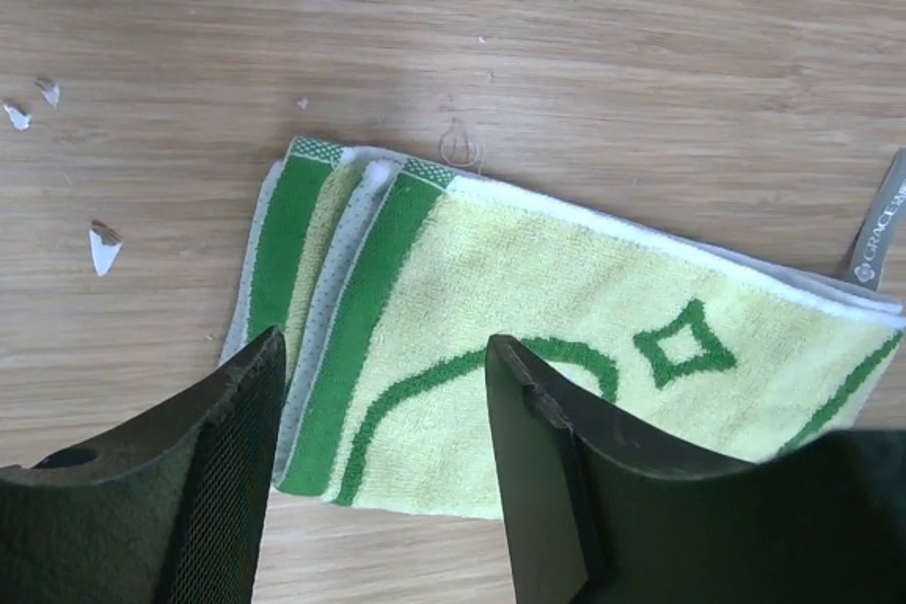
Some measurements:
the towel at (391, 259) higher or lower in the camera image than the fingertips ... higher
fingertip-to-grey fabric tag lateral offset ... right 20 centimeters
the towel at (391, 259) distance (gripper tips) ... 5 centimeters
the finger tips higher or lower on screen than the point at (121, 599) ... higher
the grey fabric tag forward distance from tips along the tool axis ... 9 centimeters
